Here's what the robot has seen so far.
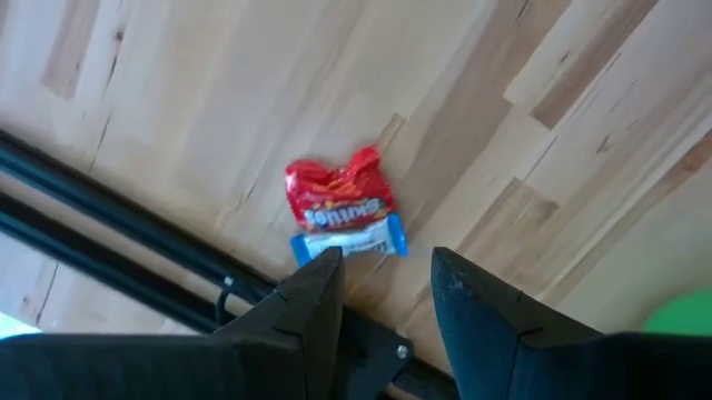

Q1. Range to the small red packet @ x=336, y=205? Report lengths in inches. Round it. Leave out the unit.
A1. 10

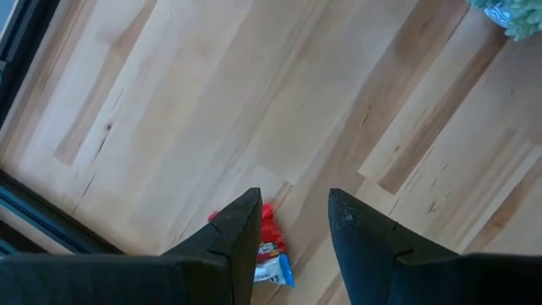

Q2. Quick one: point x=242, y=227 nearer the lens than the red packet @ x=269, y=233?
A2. yes

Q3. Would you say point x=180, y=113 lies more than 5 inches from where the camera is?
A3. yes

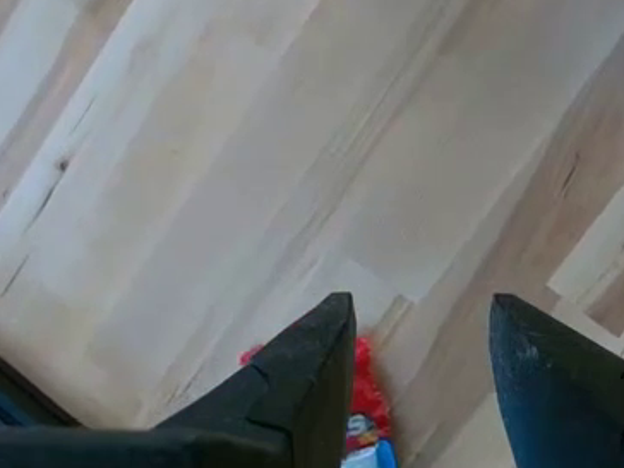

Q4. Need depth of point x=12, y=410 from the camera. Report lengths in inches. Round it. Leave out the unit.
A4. 13

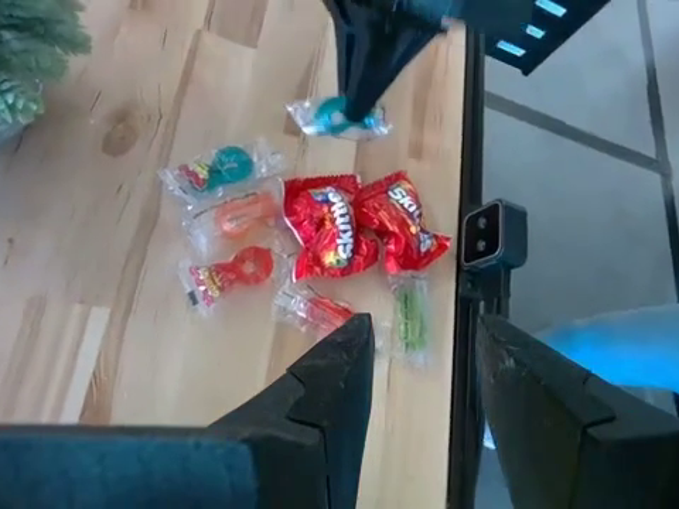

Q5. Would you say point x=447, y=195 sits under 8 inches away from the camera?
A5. no

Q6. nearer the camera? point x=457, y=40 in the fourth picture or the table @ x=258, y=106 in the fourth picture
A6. table @ x=258, y=106 in the fourth picture

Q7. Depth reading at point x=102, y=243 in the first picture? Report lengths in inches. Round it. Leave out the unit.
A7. 12

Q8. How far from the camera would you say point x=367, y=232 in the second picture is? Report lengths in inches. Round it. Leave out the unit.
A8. 3

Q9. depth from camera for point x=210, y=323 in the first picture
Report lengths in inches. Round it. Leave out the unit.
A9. 13

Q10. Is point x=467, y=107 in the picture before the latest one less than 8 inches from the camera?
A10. no

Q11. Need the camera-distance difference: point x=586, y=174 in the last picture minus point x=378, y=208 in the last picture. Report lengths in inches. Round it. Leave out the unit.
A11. 54

